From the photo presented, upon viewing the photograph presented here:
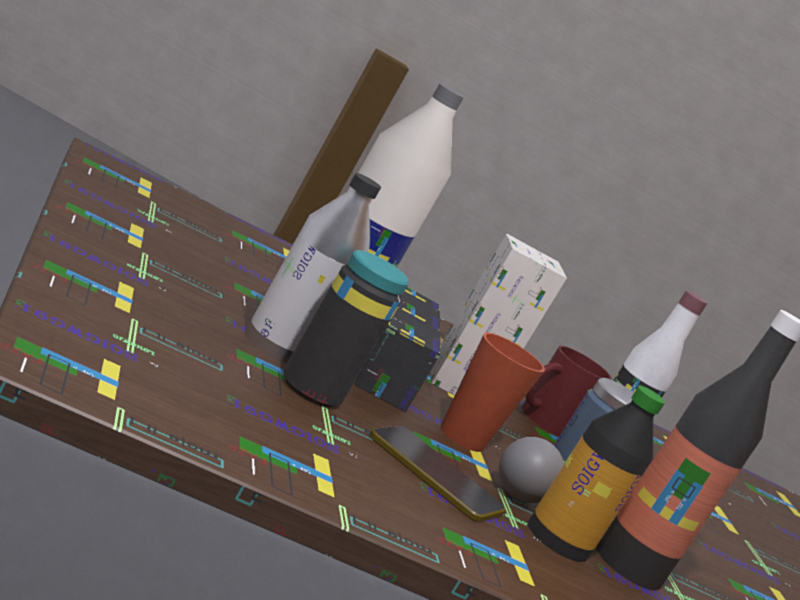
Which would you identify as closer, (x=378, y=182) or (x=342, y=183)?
(x=378, y=182)

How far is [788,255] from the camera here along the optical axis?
4.775 m

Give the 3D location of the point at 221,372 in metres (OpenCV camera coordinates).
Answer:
(-0.167, 0.068, 1.299)

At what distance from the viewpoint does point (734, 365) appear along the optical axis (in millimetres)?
4880

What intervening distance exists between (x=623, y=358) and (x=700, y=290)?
35.9cm

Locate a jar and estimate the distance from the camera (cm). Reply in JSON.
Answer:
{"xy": [345, 329], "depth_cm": 132.7}

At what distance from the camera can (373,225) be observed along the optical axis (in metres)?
1.469

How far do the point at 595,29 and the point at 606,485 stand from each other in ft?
11.603

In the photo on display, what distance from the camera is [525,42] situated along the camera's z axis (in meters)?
4.677

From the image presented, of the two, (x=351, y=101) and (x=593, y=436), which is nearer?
(x=593, y=436)

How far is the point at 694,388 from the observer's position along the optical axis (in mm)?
4910

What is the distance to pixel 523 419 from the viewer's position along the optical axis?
167.9 cm

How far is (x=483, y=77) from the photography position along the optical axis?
4715mm

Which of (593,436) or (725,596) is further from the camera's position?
(725,596)

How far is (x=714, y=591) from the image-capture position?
4.844 feet

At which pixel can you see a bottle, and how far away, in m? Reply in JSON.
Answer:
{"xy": [696, 465], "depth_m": 1.339}

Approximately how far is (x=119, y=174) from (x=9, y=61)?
131.52 inches

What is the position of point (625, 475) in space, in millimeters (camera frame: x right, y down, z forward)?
(213, 166, 1313)

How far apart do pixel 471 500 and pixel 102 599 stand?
1.174m
